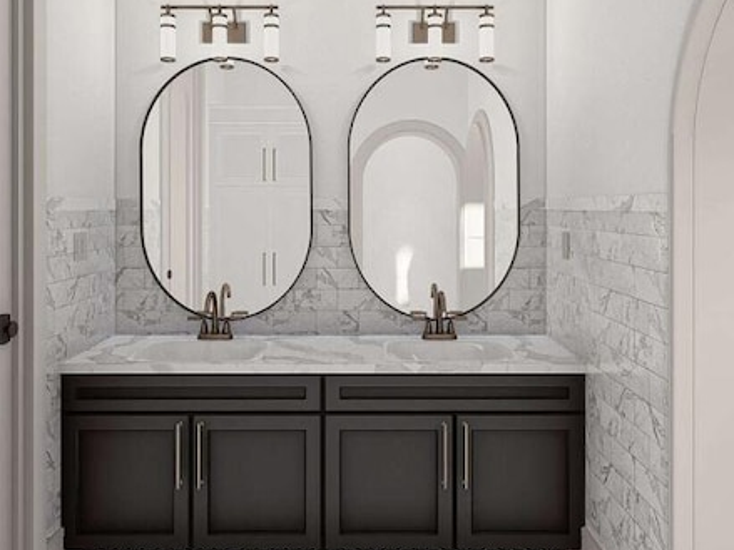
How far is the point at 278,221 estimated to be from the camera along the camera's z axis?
3686 millimetres

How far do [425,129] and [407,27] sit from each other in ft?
1.46

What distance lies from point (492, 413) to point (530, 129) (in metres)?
1.30

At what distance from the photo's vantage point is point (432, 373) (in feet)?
10.2

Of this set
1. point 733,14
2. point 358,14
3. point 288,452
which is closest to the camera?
point 733,14

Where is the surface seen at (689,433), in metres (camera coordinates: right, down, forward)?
(0.80, 0.39, 2.22)

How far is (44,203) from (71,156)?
0.35 m

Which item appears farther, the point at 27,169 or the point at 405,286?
the point at 405,286

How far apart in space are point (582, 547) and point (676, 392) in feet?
3.77

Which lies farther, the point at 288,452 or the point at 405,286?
the point at 405,286

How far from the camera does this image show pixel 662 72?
2344mm

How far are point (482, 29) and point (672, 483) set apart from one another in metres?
2.12

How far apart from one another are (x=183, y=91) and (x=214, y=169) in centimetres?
36

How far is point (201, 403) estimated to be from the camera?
10.1ft

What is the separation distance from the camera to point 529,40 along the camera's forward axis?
12.2 feet

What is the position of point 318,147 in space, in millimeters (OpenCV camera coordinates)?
(-209, -546, 3709)

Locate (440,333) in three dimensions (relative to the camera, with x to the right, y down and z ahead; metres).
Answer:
(0.30, 0.24, 3.65)

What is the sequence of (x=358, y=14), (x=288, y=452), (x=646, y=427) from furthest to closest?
(x=358, y=14)
(x=288, y=452)
(x=646, y=427)

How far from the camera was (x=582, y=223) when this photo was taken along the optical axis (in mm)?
3153

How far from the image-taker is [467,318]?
12.3 feet

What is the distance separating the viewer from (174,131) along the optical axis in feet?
12.0

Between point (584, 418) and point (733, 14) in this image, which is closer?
point (733, 14)

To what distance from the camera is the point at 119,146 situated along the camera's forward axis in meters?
3.65
